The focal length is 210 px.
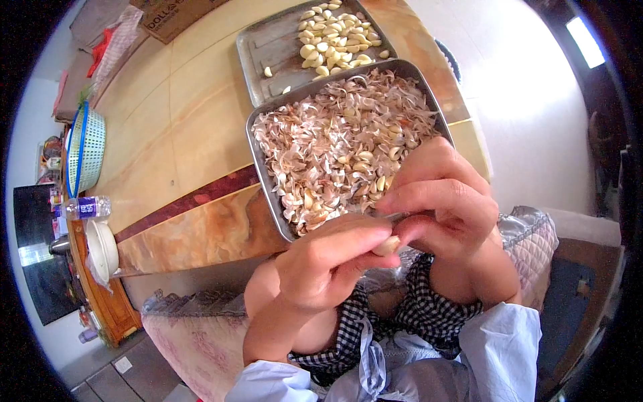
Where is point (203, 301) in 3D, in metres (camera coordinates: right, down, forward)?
(-0.443, 0.388, 0.614)

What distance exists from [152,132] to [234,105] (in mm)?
238

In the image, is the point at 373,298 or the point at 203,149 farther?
the point at 373,298

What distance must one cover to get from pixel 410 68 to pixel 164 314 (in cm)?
102.3

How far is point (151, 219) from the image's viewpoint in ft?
1.137

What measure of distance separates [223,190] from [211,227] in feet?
0.229

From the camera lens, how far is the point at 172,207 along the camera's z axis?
334mm

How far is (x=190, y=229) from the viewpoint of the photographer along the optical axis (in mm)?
331

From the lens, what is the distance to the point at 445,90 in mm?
254

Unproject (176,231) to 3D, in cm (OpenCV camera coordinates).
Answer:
(-29.0, 6.6, 33.6)

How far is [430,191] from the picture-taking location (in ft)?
0.291

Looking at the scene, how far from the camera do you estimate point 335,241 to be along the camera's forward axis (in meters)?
0.094

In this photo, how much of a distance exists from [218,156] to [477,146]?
16.92 inches

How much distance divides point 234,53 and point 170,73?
0.622 feet

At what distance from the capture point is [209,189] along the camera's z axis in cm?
31.9

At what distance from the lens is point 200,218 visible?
325mm

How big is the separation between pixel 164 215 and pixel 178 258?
9.4 centimetres

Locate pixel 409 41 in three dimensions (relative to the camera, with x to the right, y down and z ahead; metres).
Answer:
(0.153, -0.273, 0.254)

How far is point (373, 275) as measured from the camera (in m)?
0.524
